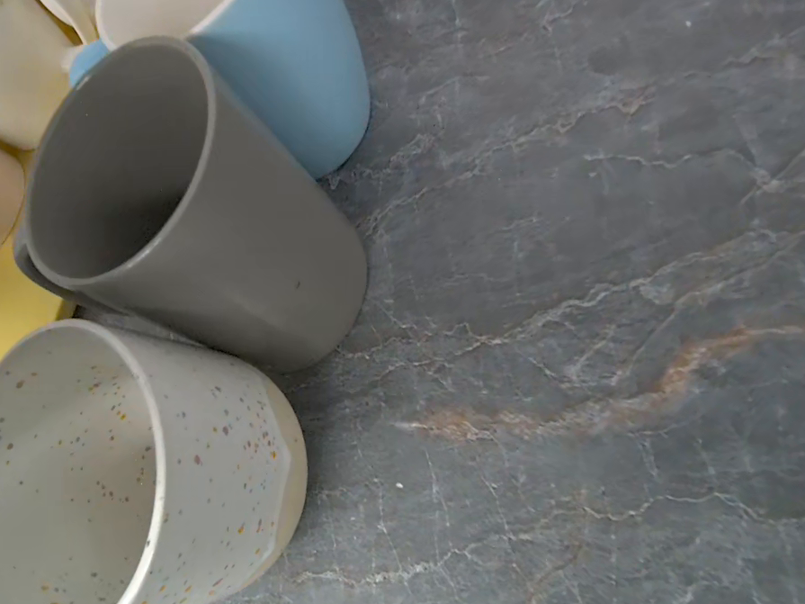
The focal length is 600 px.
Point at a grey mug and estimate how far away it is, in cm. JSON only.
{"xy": [219, 234], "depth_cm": 17.9}
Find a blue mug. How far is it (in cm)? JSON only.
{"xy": [274, 20], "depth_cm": 20.4}
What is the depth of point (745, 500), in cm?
17.9
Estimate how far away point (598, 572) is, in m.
0.192
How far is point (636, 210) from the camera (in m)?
0.216
